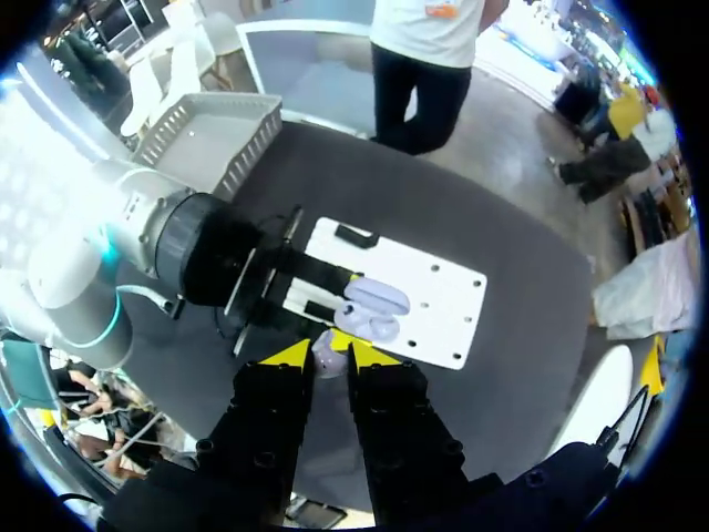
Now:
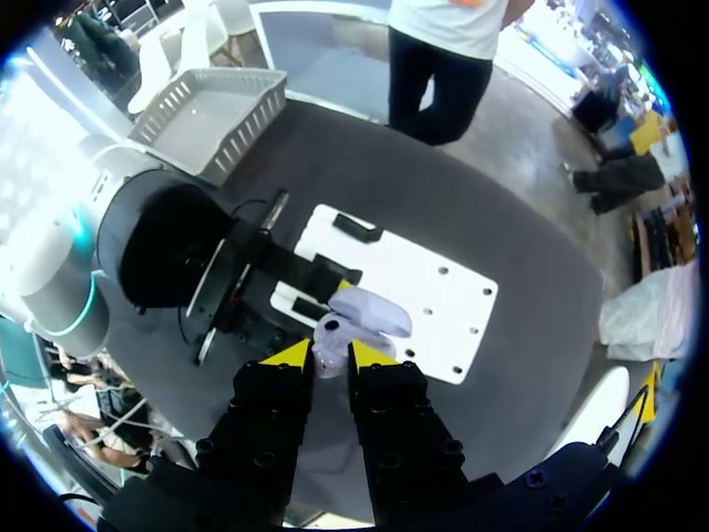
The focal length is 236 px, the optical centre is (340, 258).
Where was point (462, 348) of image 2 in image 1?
[458, 336]
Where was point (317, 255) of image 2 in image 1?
[323, 261]
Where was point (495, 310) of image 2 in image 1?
[486, 300]
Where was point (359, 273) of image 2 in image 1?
[361, 275]
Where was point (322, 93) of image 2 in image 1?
[310, 109]
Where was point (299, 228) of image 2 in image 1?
[305, 240]
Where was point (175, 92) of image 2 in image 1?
[174, 116]
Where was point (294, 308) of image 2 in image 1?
[305, 310]
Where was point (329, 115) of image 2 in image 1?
[323, 135]
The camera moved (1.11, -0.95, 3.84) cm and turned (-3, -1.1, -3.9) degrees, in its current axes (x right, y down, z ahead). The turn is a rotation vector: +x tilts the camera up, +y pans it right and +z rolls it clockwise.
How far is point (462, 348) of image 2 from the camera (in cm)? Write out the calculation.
In image 1: (458, 336)
Lens distortion: too large to triangulate
Estimated depth ≈ 27.8 cm
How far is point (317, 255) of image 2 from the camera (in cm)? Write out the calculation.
In image 1: (323, 261)
Lens distortion: small
Corrected for the turn = (323, 261) rotated by (3, 1.1, 3.9) degrees = (328, 248)
Shift in x = 328 - 317 = 11 px
Pixels from centre = 328 - 340 = -12 px
Depth = (focal length · move right - pixels from centre · move ahead) / shift = (236 · 1.11 - (-12) · 3.84) / 11 = (261.96 - (-46.08)) / 11 = 308.04 / 11 = 28.0 cm
